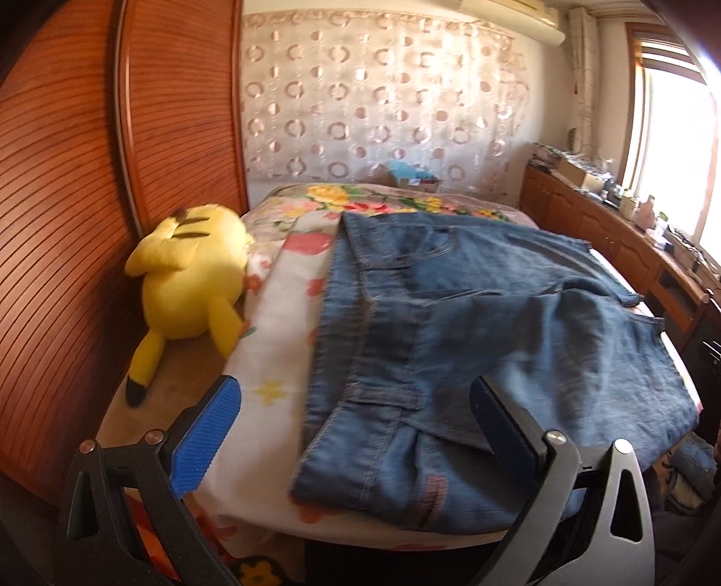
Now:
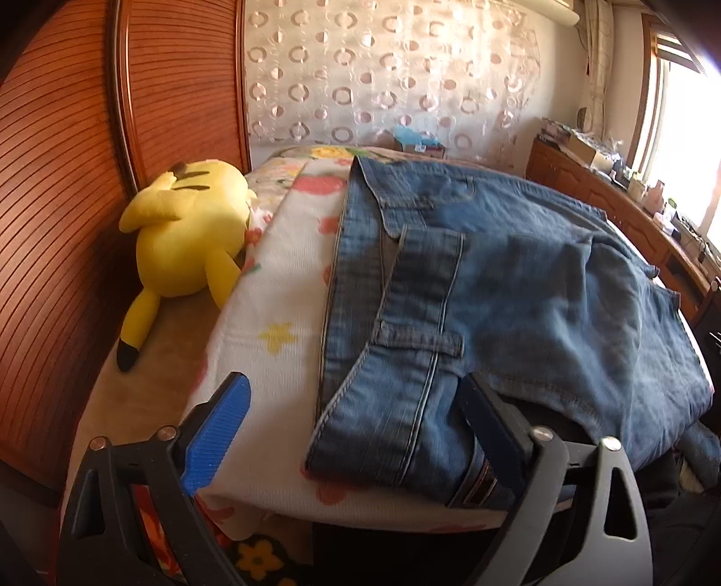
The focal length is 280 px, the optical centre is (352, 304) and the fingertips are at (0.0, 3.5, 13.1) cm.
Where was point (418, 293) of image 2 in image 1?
[386, 356]
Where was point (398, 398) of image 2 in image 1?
[361, 445]
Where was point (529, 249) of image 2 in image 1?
[490, 309]
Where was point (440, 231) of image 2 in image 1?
[406, 301]
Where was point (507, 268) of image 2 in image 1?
[469, 329]
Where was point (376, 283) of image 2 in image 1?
[353, 345]
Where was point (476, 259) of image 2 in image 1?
[439, 324]
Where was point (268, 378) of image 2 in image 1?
[263, 426]
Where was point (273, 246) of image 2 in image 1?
[267, 309]
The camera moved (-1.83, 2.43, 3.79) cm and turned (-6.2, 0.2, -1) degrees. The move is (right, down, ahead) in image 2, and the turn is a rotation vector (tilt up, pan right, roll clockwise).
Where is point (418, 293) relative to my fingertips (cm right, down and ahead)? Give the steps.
In image 1: (386, 356)
Lens distortion: small
Without the rotation = (386, 356) rotated by (6.2, -0.2, 1) degrees = (384, 326)
Parallax in x = 384 − 418 = -34 px
Pixels from centre = 384 − 352 = 32 px
Depth = (focal length × move right − pixels from centre × move ahead) / parallax = (280 × (-1.83) − 32 × 3.79) / (-34) = (-512.4 − 121.28) / (-34) = -633.68 / (-34) = 18.6 cm
Right of the camera = (x − centre x) × depth / focal length = (418 − 352) × 18.6 / 280 = 4.4 cm
Down from the camera = (y − centre y) × depth / focal length = (293 − 304) × 18.6 / 280 = -0.7 cm
Offset = (right, down, depth) − fingertips = (4.4, -0.7, 18.6) − (0.0, 3.5, 13.1) = (4.4, -4.2, 5.5) cm
Would closing now pinch that exact spot? no
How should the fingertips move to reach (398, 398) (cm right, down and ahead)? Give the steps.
In image 1: (361, 445)
Lens distortion: small
Without the rotation = (361, 445) rotated by (6.2, -0.2, 1) degrees = (358, 409)
Parallax in x = 358 − 398 = -40 px
Pixels from centre = 358 − 352 = 6 px
Depth = (focal length × move right − pixels from centre × move ahead) / parallax = (280 × (-1.83) − 6 × 3.79) / (-40) = (-512.4 − 22.74) / (-40) = -535.14 / (-40) = 13.4 cm
Right of the camera ≈ 2.3 cm
Down from the camera ≈ 4.7 cm
Offset = (right, down, depth) − fingertips = (2.3, 4.7, 13.4) − (0.0, 3.5, 13.1) = (2.3, 1.2, 0.3) cm
Would closing now pinch that exact spot? maybe
